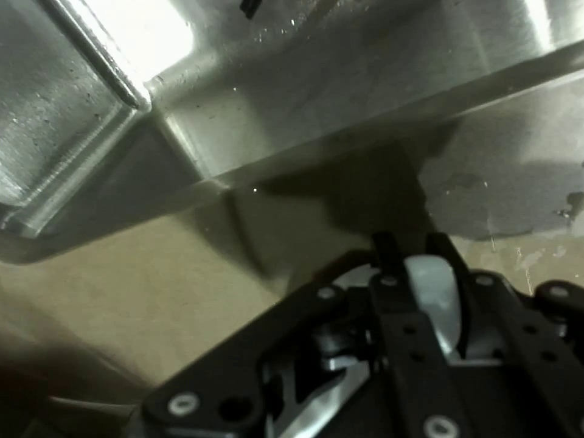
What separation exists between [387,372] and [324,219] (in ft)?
0.34

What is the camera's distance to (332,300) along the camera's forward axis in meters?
0.12

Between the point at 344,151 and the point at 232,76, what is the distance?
19.5cm

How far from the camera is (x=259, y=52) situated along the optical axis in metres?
0.33

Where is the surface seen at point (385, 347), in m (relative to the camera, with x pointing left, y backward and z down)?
(-0.019, -0.090, 0.027)

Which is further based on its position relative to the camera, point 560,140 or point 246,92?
point 246,92

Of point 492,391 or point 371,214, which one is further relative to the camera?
point 371,214

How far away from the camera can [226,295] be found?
231 millimetres

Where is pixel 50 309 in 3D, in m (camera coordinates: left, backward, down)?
(0.138, -0.270, 0.052)

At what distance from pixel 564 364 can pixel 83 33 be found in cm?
36.5

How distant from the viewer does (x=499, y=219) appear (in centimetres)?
16.8

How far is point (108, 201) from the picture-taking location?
0.28 m

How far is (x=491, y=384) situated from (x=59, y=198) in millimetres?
271

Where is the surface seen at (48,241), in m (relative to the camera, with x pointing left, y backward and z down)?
(0.130, -0.253, 0.012)

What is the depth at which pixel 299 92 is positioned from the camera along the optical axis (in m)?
0.25

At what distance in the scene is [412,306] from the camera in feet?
0.36

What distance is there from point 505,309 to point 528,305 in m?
0.02

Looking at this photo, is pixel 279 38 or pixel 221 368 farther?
pixel 279 38

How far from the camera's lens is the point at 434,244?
15.3cm

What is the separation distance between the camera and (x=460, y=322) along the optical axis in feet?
0.41

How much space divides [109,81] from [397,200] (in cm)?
27.3

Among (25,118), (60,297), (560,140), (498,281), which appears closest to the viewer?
(498,281)

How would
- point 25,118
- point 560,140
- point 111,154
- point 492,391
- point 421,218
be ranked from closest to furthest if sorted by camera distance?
point 492,391, point 560,140, point 421,218, point 25,118, point 111,154
